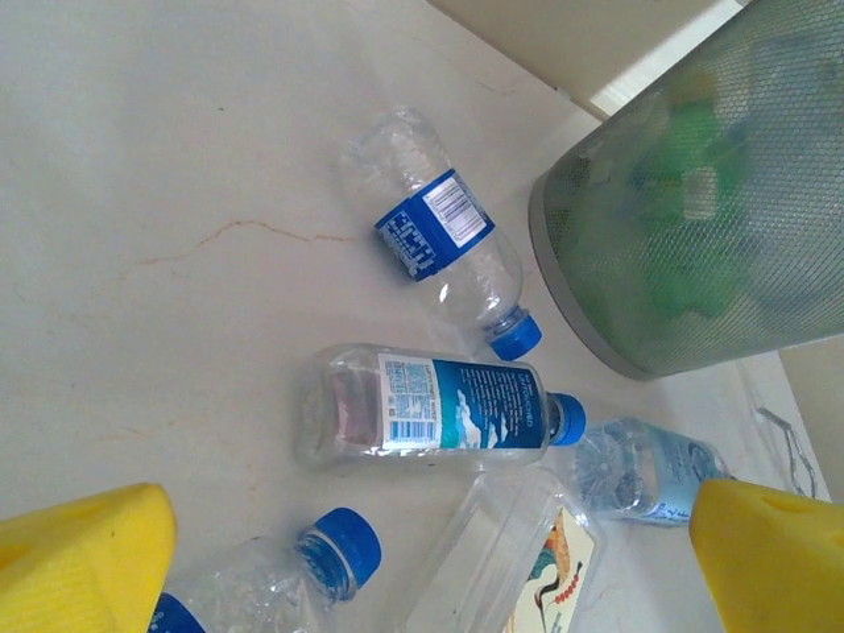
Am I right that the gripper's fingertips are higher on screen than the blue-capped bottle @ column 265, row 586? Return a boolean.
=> true
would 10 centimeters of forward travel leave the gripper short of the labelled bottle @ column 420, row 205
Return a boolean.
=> true
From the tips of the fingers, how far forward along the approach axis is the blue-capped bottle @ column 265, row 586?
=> about 4.9 centimeters
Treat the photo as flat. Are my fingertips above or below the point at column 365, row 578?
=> above
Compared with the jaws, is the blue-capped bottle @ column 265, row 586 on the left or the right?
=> left
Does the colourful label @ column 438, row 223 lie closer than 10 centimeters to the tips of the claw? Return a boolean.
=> false
